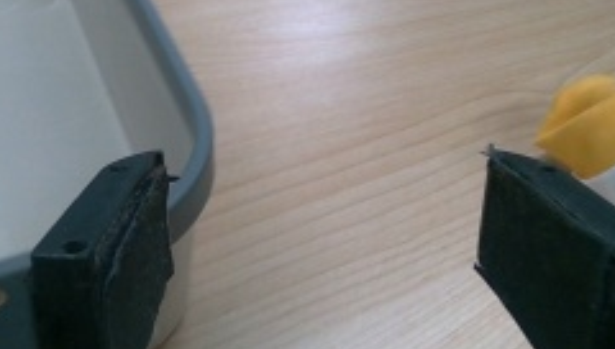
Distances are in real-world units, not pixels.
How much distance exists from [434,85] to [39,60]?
215 millimetres

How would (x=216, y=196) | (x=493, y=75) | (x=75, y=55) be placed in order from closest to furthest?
(x=216, y=196)
(x=75, y=55)
(x=493, y=75)

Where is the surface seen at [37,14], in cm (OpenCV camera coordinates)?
(-15.7, -9.3, 30.9)

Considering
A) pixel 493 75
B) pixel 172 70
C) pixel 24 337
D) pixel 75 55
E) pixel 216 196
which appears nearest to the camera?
pixel 24 337

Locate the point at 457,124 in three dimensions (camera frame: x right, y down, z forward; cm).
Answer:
(7.8, -2.6, 29.7)

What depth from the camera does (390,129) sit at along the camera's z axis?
0.287 m

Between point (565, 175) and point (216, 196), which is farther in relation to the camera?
point (216, 196)

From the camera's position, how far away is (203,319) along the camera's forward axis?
208mm

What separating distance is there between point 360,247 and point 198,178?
120 mm

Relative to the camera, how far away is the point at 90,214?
7.6 centimetres

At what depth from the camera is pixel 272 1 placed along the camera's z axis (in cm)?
35.0

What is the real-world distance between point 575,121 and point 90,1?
0.738 feet

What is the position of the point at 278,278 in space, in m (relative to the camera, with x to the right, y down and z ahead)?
(-0.012, 0.041, 0.223)

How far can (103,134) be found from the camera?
0.258 meters

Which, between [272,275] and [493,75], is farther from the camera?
[493,75]

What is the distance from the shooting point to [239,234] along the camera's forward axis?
9.20 inches

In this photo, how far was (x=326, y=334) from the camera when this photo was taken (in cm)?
21.1

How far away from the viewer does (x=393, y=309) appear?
222 millimetres

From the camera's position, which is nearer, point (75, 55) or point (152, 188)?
point (152, 188)

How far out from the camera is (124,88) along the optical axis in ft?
0.789

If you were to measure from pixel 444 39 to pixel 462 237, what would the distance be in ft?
0.482

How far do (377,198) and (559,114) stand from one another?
0.293ft

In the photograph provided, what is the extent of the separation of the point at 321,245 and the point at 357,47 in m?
0.142
